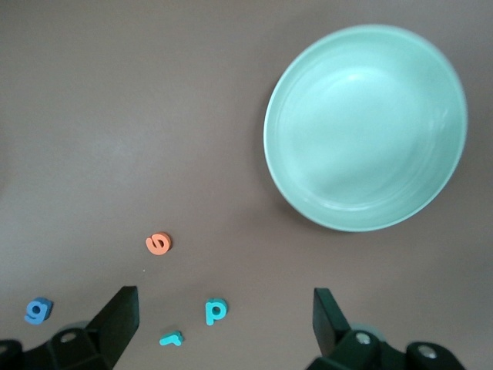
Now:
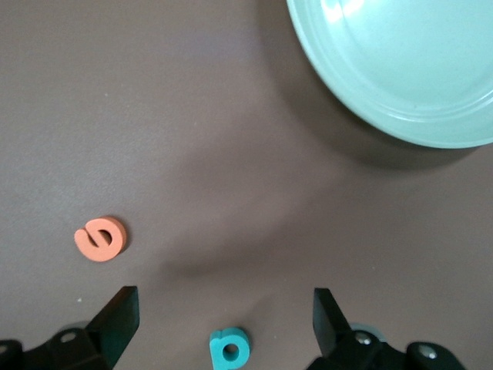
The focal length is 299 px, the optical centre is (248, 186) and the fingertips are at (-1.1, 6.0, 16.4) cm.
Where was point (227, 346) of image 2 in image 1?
[214, 307]
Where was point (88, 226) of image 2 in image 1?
[153, 237]
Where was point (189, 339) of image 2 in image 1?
[195, 300]
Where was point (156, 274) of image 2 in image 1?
[184, 264]
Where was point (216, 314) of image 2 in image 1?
[212, 289]
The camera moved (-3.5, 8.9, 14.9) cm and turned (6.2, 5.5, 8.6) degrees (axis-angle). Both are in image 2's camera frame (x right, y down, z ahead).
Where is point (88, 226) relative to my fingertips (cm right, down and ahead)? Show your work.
In image 1: (153, 237)
Lens distortion: small
With the camera's turn undone = (153, 237) rotated by (-6.2, -5.5, -8.6) degrees = (129, 290)
Parallax in y = 290 - 226 = 64 px
Pixels from centre = 290 - 186 = 104 px
Depth = (focal length * move down - pixels from centre * move ahead) / parallax = (299 * 8.9 - 104 * 14.9) / 64 = (2661.1 - 1549.6) / 64 = 1111.5 / 64 = 17.4 cm
Right of the camera = (x - centre x) * depth / focal length = (88 - 248) * 17.4 / 299 = -9.3 cm
Down from the camera = (y - centre y) * depth / focal length = (226 - 186) * 17.4 / 299 = 2.3 cm
From the fingertips = (right, down, depth) - fingertips = (-9.3, 2.3, 17.4) - (-1.1, 6.0, 16.4) = (-8.2, -3.7, 1.0) cm
Is that point where the fingertips would close? no
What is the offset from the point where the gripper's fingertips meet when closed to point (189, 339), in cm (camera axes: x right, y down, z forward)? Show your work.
In image 1: (195, 300)
Lens distortion: small, but the parallax is too slight for a reliable depth
Estimated depth ≈ 19.1 cm
Right of the camera = (x - centre x) * depth / focal length = (189 - 248) * 19.1 / 299 = -3.8 cm
Down from the camera = (y - centre y) * depth / focal length = (339 - 186) * 19.1 / 299 = 9.8 cm
From the fingertips = (right, down, depth) - fingertips = (-3.8, 9.8, 19.1) - (-1.1, 6.0, 16.4) = (-2.7, 3.8, 2.7) cm
Is that point where the fingertips would close? no
